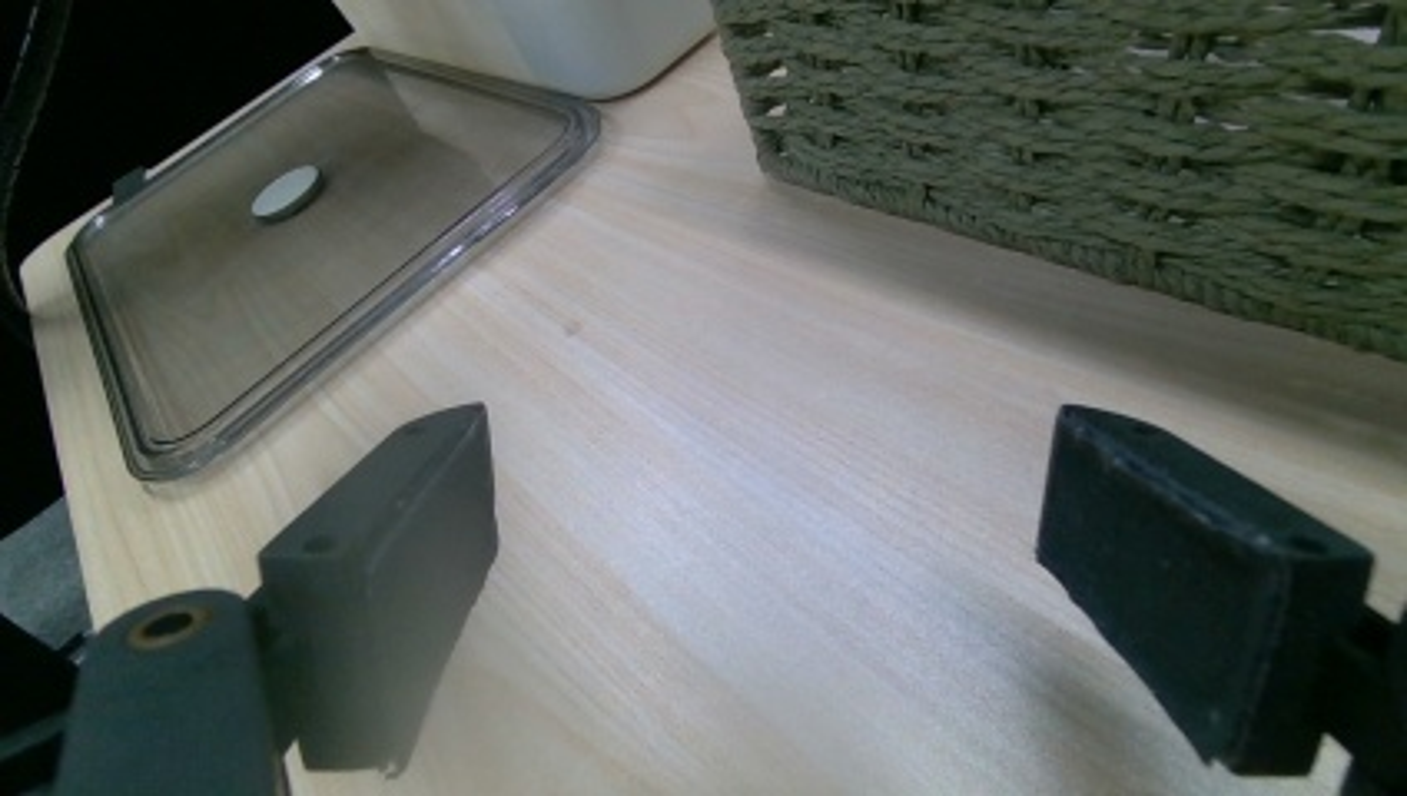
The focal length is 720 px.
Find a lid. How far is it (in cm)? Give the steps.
Location: (320, 213)
Edges: (105, 377), (484, 81)
Apparent size = √((484 - 105)² + (377 - 81)²) = 481 px
Real size ≈ 20.3 cm
Distance from the camera = focal length · real size / apparent size = 720 · 20.3 / 481 = 30.4 cm
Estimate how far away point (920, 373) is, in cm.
16.1
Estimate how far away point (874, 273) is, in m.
0.18
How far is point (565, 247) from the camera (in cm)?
24.0
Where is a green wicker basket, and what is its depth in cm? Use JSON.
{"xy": [1149, 140], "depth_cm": 13.1}
